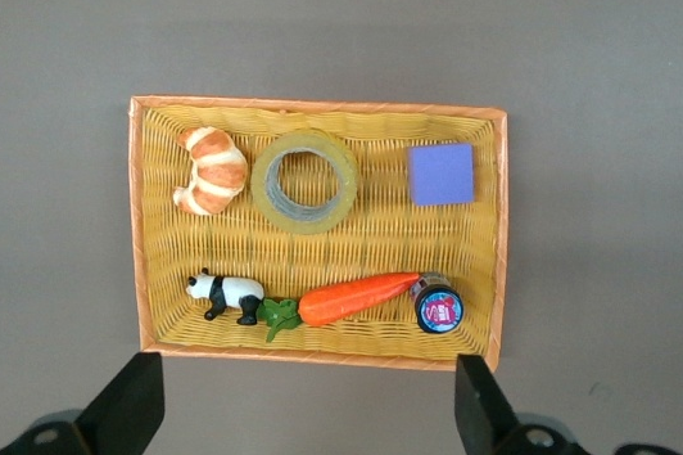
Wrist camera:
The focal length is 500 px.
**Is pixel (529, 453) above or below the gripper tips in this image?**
below

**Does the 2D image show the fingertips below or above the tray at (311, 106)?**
below

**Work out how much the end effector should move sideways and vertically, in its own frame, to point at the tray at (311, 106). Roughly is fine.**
0.02 metres left / 0.12 metres up

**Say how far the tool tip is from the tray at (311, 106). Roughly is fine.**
0.38 metres

